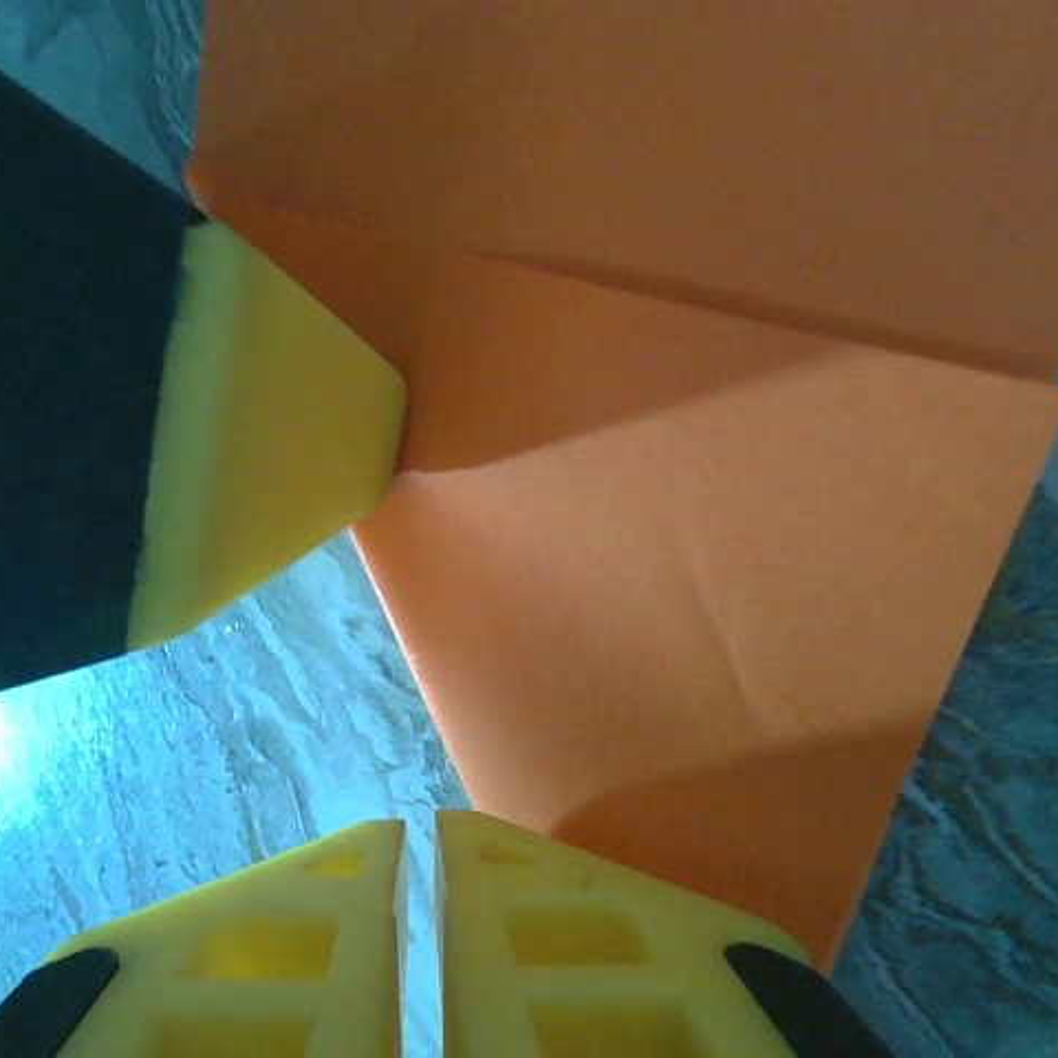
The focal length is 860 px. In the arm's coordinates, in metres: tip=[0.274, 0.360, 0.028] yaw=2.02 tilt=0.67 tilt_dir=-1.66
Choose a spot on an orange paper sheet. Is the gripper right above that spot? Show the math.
Orange paper sheet: pixel (726, 281)
Where the gripper would land: (471, 820)
Gap right in the picture ≈ 0.030 m
Gap up in the picture ≈ 0.059 m
Picture right, in the arm's axes = (cos(yaw), sin(yaw)) = (cos(2.02), sin(2.02)) = (-0.434, 0.901)
Picture up, in the arm's axes = (-sin(yaw), cos(yaw)) = (-0.901, -0.434)
Move = gap right × picture right + gap up × picture up = 0.030 × (-0.434, 0.901) + 0.059 × (-0.901, -0.434) = (-0.066, 0.001) m
Target = tip + move = (0.274, 0.360) + (-0.066, 0.001) = (0.208, 0.361) m
Distance to move = √((-0.066)² + 0.001²) = 0.066 m
Lined up (within 0.02 m)? 0.066 ≥ 0.02, so no
